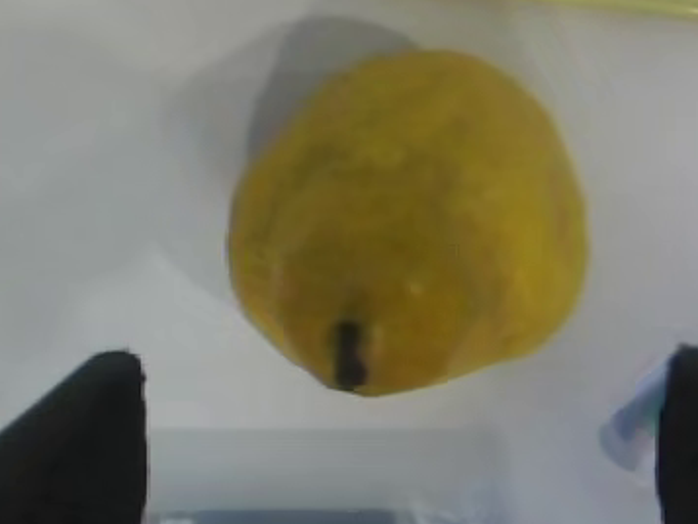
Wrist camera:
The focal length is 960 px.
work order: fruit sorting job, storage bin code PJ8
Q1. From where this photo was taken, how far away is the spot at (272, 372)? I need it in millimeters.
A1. 237 mm, roughly.

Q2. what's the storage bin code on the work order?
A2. the storage bin code is PJ8.

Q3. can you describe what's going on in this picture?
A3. a pear-like fruit rests on a pale surface, casting a soft shadow behind it. dark gripper fingers poke in at the lower left and right edges. there's also a clear-looking item along the bottom and a partly hidden bluish object at the right.

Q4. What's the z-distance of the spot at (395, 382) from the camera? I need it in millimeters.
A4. 152 mm, roughly.

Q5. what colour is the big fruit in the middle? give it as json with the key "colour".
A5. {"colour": "yellow"}

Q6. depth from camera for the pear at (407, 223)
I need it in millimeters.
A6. Depth: 156 mm.

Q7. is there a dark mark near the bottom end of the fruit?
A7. yes, there's a small dark mark near its bottom end.

